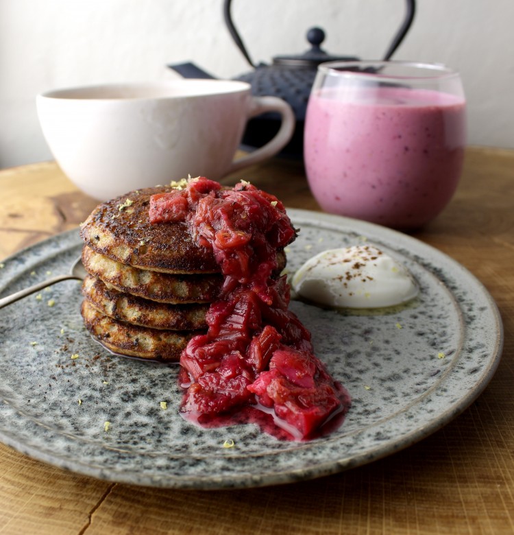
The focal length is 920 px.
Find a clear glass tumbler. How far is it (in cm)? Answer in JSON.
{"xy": [384, 140], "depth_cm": 52.8}
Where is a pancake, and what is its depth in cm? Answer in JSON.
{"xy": [146, 239], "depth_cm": 39.8}
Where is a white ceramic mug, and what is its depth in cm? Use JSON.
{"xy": [154, 131], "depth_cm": 54.7}
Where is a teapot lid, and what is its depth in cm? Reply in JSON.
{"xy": [311, 53], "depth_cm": 67.1}
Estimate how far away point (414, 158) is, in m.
0.53
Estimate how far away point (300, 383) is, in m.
0.37
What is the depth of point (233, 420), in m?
0.37
